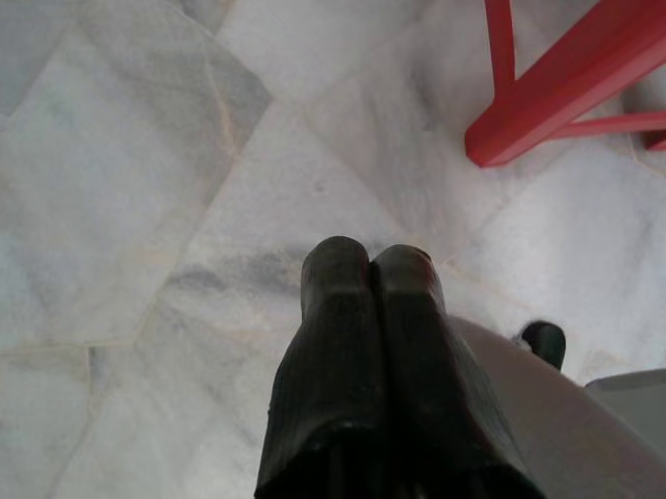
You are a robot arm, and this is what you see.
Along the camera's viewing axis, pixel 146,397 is 25in out.
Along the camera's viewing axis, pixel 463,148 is 26in out.
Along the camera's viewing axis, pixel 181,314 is 25in out.
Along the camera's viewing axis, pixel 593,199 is 26in out.
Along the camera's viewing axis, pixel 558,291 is 26in out.
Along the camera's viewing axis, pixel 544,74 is 18in out.
